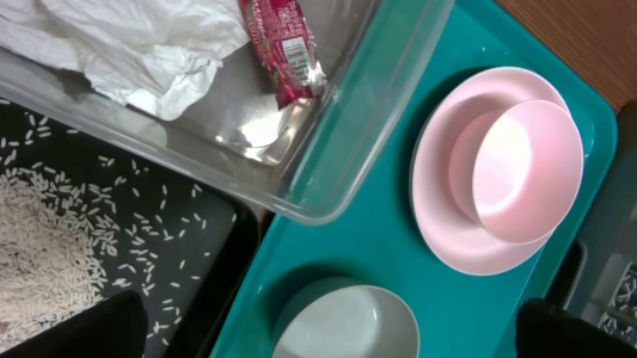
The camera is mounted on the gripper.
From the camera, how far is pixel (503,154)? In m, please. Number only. 0.352
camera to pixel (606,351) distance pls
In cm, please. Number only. 6.5
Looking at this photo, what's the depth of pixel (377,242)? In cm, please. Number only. 33.0
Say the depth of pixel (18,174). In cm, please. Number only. 23.9
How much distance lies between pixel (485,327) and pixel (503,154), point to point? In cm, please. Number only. 18.0
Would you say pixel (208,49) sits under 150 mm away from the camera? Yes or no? No.
